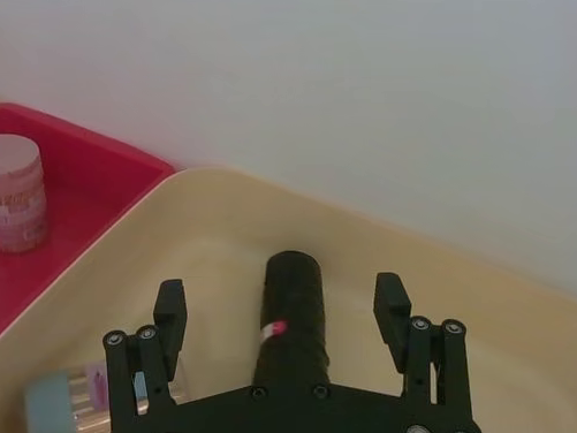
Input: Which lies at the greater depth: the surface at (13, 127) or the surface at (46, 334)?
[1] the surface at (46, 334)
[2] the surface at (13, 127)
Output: [2] the surface at (13, 127)
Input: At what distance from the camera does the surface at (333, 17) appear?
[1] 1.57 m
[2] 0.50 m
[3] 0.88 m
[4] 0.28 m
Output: [4] 0.28 m
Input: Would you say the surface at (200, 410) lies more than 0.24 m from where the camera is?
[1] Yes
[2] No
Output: [2] No
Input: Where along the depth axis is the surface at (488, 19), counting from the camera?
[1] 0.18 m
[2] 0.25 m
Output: [2] 0.25 m
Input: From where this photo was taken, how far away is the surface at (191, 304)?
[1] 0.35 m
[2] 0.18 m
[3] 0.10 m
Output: [1] 0.35 m
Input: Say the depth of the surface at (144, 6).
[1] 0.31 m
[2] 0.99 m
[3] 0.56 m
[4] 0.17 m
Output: [1] 0.31 m
